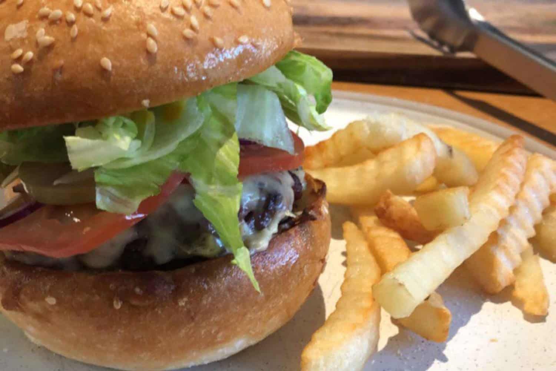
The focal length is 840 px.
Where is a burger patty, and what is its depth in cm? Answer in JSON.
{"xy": [189, 228], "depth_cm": 27.6}
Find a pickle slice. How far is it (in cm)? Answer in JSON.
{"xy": [58, 191], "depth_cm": 26.6}
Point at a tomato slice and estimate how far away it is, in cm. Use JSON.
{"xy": [269, 158], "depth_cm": 28.6}
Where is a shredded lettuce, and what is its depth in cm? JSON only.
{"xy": [218, 181], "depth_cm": 26.3}
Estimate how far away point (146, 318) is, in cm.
26.9
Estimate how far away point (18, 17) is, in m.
0.249
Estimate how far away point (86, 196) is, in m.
0.266
